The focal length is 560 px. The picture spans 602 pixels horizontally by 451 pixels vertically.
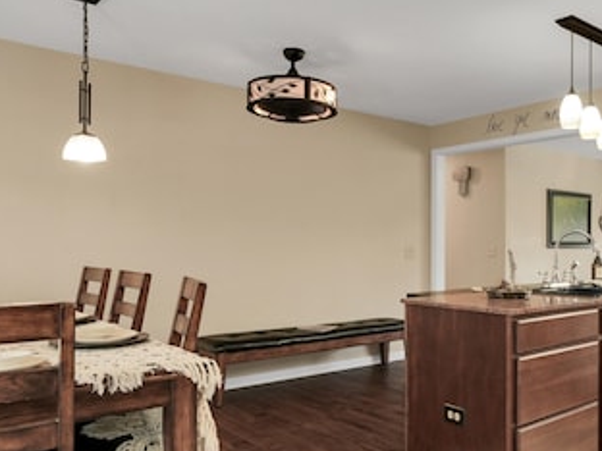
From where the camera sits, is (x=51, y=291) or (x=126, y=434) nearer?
(x=126, y=434)

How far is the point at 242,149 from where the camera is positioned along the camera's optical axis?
468 centimetres

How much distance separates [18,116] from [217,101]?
1.34m

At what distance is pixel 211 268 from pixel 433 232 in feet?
7.95

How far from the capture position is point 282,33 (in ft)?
11.3

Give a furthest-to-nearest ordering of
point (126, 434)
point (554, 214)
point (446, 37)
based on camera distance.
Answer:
point (554, 214) → point (446, 37) → point (126, 434)

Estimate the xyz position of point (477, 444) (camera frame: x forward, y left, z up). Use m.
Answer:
(2.28, -0.77, -0.95)

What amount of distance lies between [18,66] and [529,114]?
3.83m

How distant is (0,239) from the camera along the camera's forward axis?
381cm

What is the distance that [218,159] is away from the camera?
4.58 m

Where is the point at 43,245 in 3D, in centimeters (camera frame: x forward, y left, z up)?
(393, 162, -14)

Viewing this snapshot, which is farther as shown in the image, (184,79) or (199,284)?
(184,79)

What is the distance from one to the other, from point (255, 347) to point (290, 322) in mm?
838

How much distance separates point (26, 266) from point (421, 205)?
11.7 feet

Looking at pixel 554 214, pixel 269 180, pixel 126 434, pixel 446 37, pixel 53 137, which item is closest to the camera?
pixel 126 434

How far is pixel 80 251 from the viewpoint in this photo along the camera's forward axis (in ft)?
13.2

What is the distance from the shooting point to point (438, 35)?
11.0 ft

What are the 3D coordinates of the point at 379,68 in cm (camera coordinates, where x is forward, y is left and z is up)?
(402, -59, 113)

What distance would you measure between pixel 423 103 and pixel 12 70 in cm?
305

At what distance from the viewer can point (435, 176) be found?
575 centimetres

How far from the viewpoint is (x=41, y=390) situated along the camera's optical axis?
4.73 ft

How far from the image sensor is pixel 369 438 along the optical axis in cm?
331

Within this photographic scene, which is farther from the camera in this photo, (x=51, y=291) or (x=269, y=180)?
(x=269, y=180)
